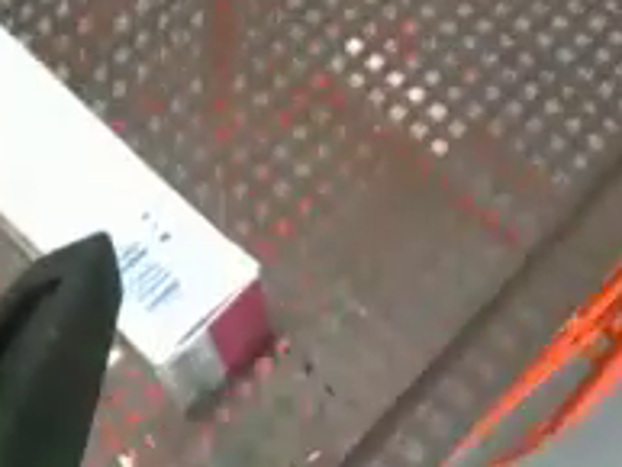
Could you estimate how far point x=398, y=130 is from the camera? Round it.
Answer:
Somewhere near 43 cm.
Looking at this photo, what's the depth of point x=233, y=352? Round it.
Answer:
Looks like 39 cm.
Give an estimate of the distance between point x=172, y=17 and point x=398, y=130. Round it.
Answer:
Straight line: 10 cm.
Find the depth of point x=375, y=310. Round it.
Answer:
Its depth is about 40 cm.
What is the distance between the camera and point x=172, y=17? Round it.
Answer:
Roughly 45 cm.
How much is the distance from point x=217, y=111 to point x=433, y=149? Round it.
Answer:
9 cm
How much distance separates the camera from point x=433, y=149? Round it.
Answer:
Roughly 42 cm from the viewpoint.
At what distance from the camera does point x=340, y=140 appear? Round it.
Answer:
43 cm or so.
